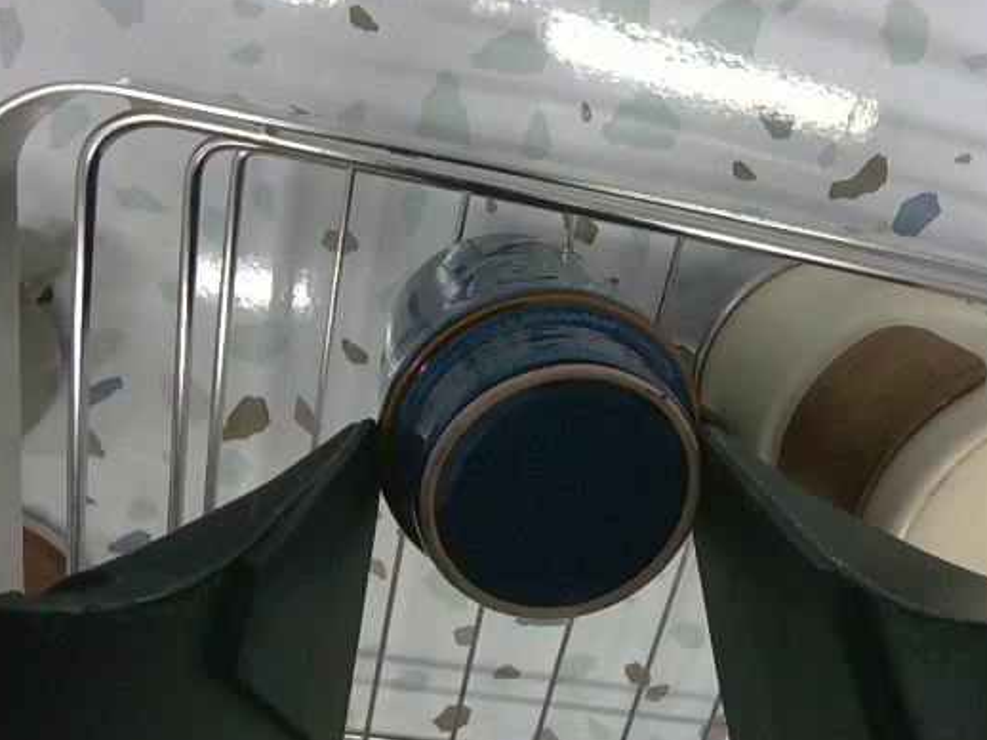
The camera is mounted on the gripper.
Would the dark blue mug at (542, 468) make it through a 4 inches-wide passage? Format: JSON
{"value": true}

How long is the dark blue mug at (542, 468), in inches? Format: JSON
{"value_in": 3.2}

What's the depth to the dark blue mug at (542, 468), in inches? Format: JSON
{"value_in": 5.1}

